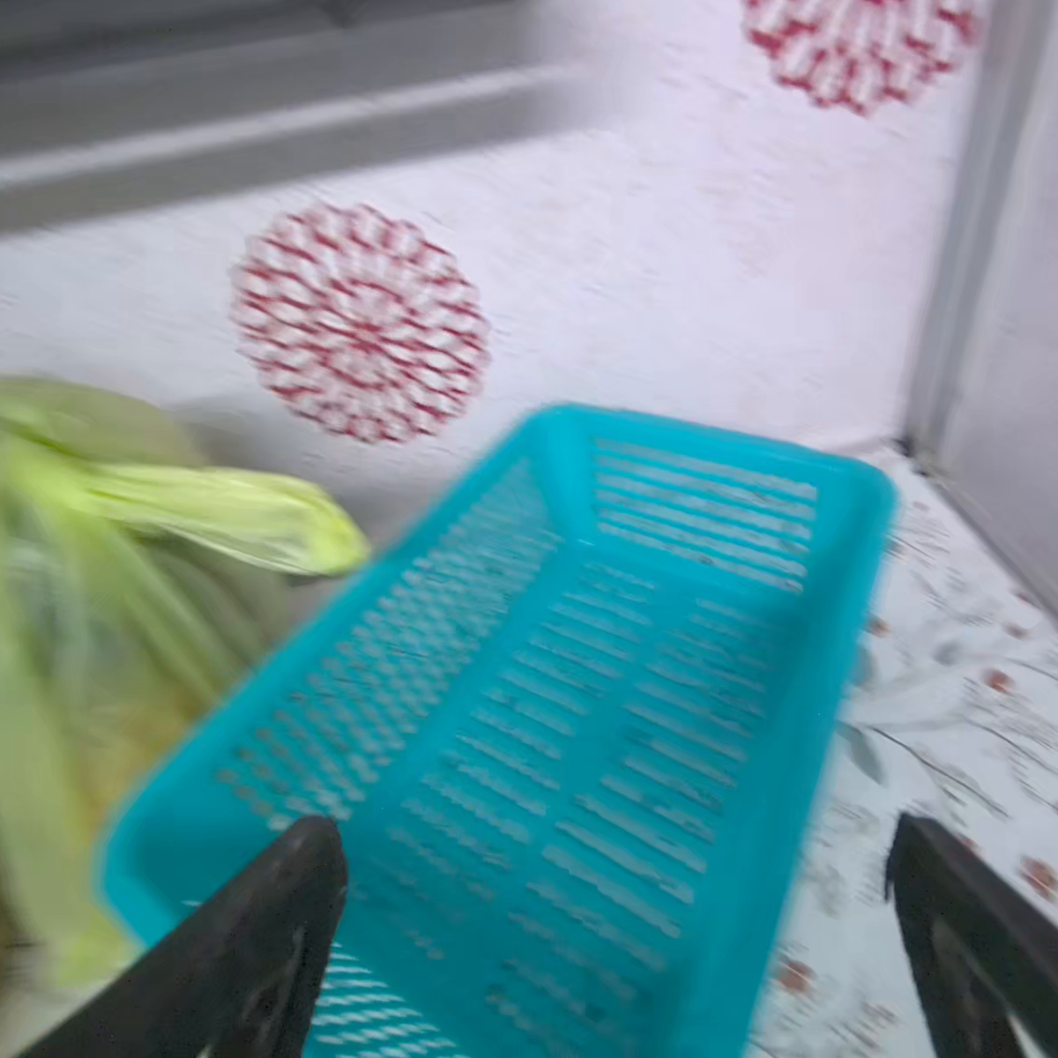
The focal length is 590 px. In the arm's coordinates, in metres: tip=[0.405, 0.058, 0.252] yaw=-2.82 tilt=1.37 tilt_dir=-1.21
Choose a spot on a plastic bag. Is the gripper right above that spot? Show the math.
Plastic bag: pixel (22, 519)
Spot straight below the gripper: below the picture
Offset right in the picture ≈ -0.255 m
Offset up in the picture ≈ 0.145 m
Picture right, in the arm's axes = (cos(yaw), sin(yaw)) = (cos(-2.82), sin(-2.82)) = (-0.949, -0.316)
Picture up, in the arm's axes = (-sin(yaw), cos(yaw)) = (0.316, -0.949)
Move = offset right · picture right + offset up · picture up = -0.255 · (-0.949, -0.316) + 0.145 · (0.316, -0.949) = (0.288, -0.057) m
New position = tip + move = (0.405, 0.058) + (0.288, -0.057) = (0.693, 0.001) m
Distance to move = √(0.288² + (-0.057)²) = 0.294 m
Lined up (within 0.02 m)? 0.294 ≥ 0.02, so no
